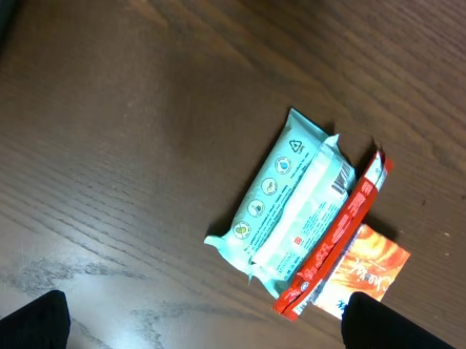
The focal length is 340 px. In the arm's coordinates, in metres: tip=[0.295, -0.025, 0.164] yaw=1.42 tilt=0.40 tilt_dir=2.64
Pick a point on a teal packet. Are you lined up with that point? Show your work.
Teal packet: at (296, 198)
Where the gripper would land: (169, 214)
Error right in the image ≈ 0.092 m
Error up in the image ≈ 0.015 m
Image right, in the arm's axes = (cos(yaw), sin(yaw)) = (cos(1.42), sin(1.42)) = (0.150, 0.989)
Image up, in the arm's axes = (-sin(yaw), cos(yaw)) = (-0.989, 0.150)
Move = error right × image right + error up × image up = 0.092 × (0.150, 0.989) + 0.015 × (-0.989, 0.150) = (-0.001, 0.093) m
Goal = tip + move = (0.295, -0.025) + (-0.001, 0.093) = (0.294, 0.068) m
Distance to move = √((-0.001)² + 0.093²) = 0.093 m
Lined up (within 0.02 m)? 0.093 ≥ 0.02, so no
